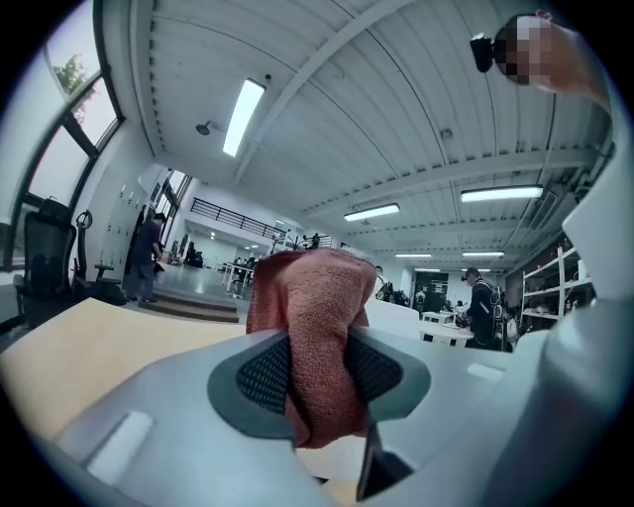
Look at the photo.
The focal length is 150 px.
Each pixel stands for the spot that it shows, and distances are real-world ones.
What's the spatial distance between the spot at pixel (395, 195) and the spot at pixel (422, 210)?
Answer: about 78 cm
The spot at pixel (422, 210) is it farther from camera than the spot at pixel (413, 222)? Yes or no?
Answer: no
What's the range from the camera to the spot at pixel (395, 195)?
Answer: about 251 cm
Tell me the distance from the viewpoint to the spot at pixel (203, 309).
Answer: about 237 cm
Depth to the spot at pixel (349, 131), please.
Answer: about 150 cm
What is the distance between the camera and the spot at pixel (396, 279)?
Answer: about 465 cm
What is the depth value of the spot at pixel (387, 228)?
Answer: about 402 cm
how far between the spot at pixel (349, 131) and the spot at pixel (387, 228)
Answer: about 310 cm
